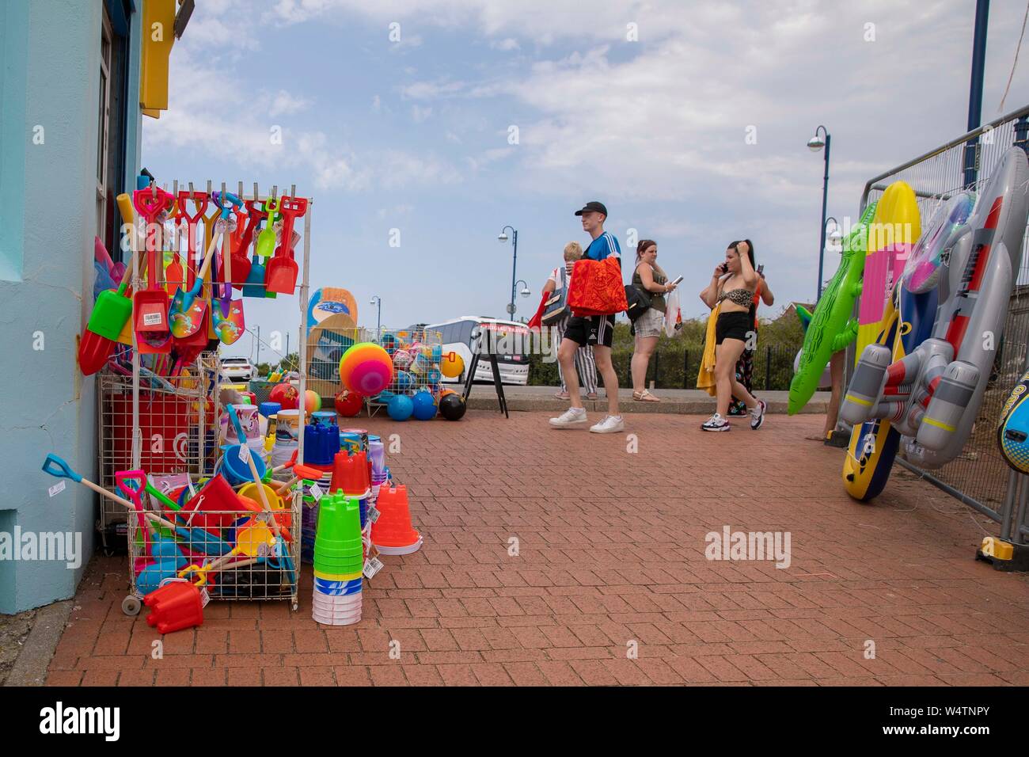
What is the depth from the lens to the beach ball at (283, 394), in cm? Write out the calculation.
Edge pixels: (268, 395), (299, 395)
Real span across the line of sight ≈ 32.7 cm
Apparent span = 299 - 268 = 31 px
Focal length ≈ 880 px
Distance = focal length · real span / apparent span = 880 · 32.7 / 31 = 928.3 cm
